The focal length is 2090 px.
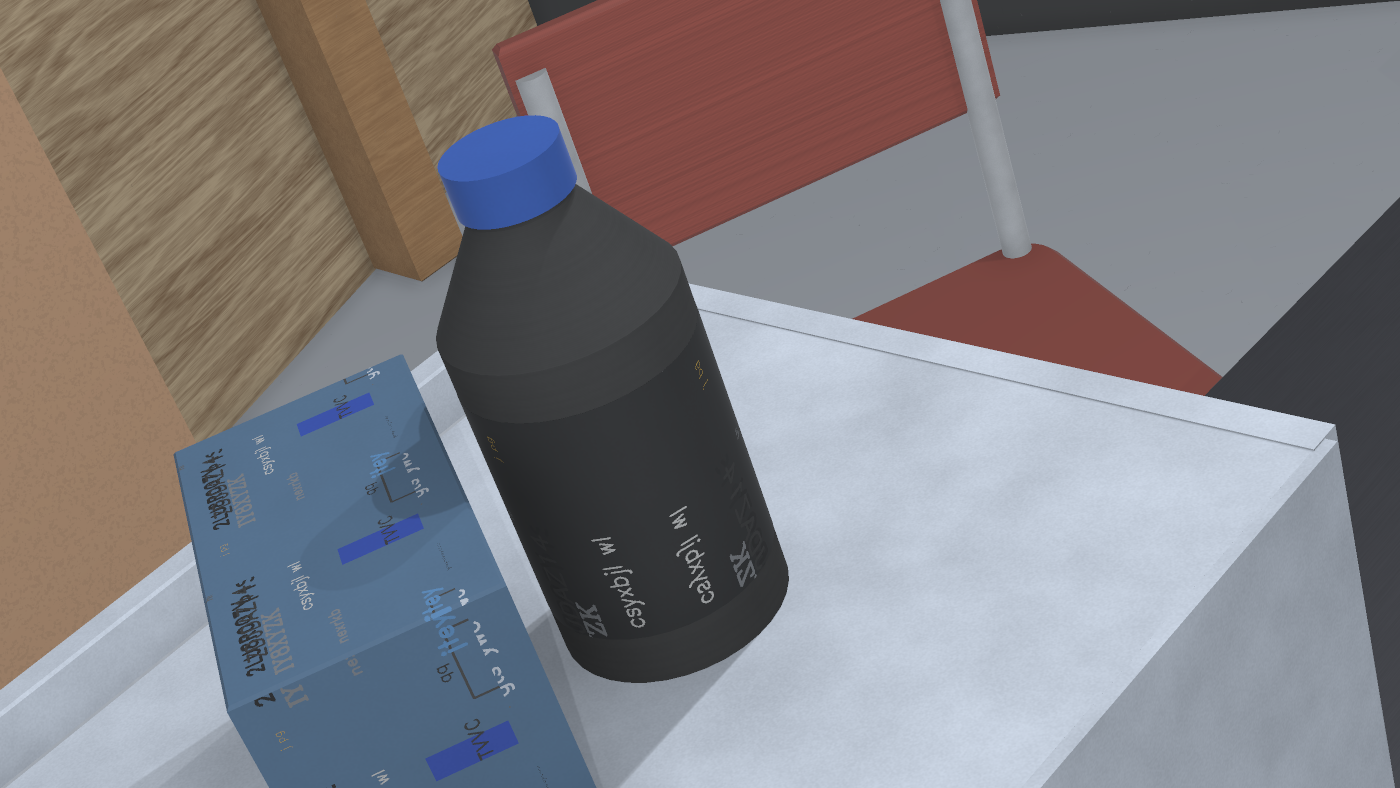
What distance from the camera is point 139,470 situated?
166.0 cm

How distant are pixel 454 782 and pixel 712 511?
0.095 meters

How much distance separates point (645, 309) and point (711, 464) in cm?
4.7

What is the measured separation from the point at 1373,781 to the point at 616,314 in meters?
0.265

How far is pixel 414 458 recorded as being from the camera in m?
0.504

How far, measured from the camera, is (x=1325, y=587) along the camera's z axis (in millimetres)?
545

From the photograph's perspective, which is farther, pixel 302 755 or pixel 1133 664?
pixel 1133 664

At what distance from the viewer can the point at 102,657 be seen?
65.8cm

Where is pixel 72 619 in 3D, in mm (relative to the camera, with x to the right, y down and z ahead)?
(-493, 177, 1646)

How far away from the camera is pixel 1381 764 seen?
0.590 m

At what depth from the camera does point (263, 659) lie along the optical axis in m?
0.453

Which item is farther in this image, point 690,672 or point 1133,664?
point 690,672

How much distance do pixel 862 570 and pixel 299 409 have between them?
152 mm

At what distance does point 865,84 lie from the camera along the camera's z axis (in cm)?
186.2

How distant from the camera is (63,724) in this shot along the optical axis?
65.2 cm

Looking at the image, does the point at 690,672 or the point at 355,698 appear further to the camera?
the point at 690,672

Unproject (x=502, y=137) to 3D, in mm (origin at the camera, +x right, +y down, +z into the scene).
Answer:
(-46, -60, 492)
